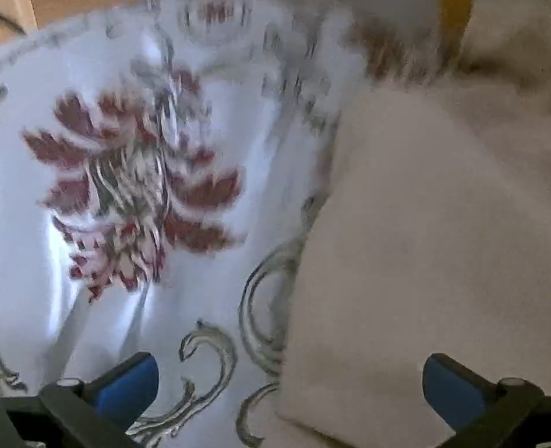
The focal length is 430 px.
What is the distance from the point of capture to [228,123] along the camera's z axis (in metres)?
0.285

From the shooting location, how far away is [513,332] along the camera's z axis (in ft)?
0.570

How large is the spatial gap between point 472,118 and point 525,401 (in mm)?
228

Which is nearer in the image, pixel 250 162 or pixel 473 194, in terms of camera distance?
pixel 473 194

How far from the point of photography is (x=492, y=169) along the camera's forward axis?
0.786 feet

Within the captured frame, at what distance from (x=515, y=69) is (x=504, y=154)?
0.294 ft

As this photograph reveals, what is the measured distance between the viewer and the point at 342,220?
9.34 inches

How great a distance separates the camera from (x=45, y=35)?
296mm

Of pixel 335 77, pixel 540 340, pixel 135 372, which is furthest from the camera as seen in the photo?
pixel 335 77

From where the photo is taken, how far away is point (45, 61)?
27.0 cm

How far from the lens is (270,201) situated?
0.857 feet

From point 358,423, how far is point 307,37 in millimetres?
302

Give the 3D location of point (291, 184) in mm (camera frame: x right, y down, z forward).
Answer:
(10, -24, 269)

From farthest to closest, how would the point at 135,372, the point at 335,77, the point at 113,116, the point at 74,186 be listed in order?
1. the point at 335,77
2. the point at 113,116
3. the point at 74,186
4. the point at 135,372

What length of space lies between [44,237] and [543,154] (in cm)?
30.0

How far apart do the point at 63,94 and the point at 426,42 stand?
319mm

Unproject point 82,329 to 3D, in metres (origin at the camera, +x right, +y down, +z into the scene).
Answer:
(-0.092, 0.049, 0.185)

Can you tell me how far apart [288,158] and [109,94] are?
0.417 feet

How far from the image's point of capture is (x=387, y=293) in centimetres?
20.2

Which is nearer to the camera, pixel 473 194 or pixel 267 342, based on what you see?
pixel 267 342

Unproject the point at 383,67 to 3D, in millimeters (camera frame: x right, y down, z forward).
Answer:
(93, -137, 350)

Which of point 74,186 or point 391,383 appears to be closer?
point 391,383

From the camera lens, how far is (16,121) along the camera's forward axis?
0.233 metres
